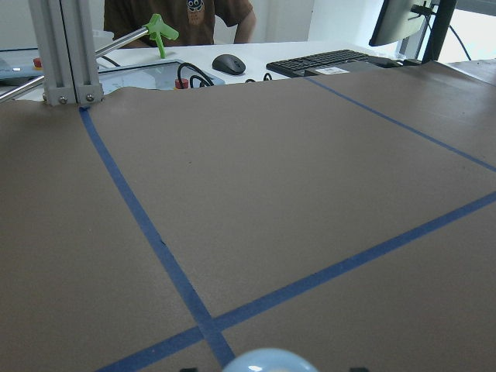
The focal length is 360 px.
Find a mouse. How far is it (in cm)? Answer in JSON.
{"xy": [228, 63], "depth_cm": 98.9}
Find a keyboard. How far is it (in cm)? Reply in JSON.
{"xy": [293, 67], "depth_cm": 102.9}
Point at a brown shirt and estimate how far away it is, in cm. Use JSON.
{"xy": [191, 17], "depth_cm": 140.5}
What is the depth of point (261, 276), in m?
0.253
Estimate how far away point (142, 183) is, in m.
0.336
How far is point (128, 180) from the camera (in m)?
0.339
